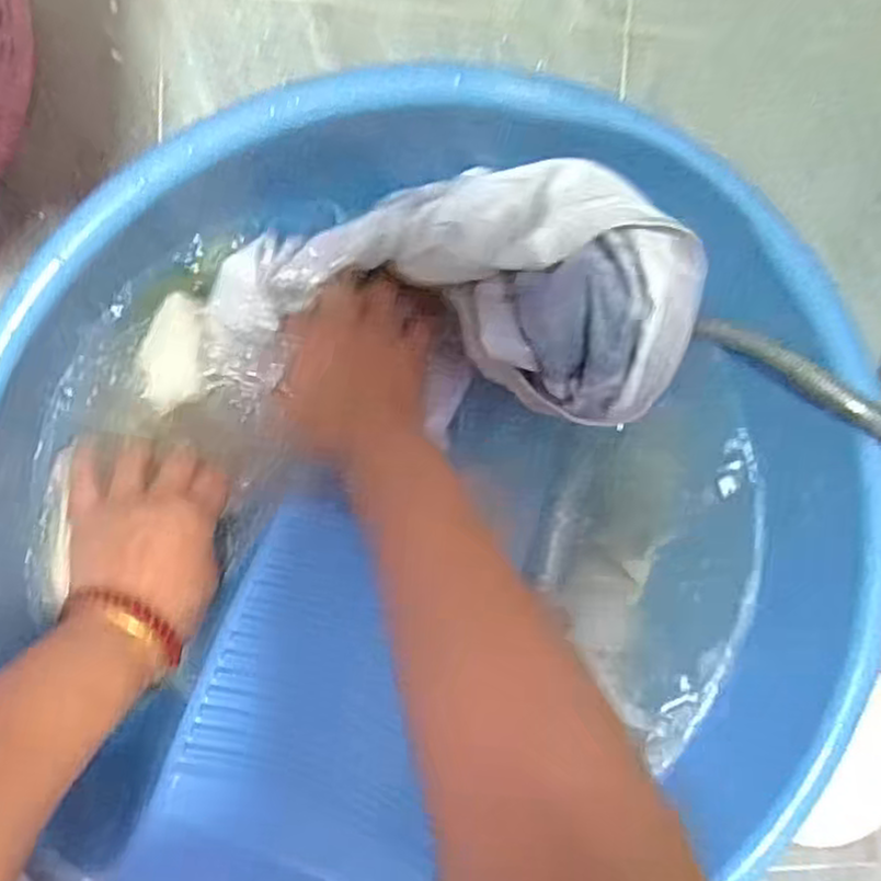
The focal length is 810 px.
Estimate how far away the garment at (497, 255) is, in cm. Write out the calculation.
Endpoints: (206, 311), (704, 286)
Physical size ≈ 26.6 cm
Size in the image = √((704 - 206)² + (311 - 286)²) = 499 px
Distance = focal length · physical size / size in the image = 810 · 26.6 / 499 = 43.2 cm
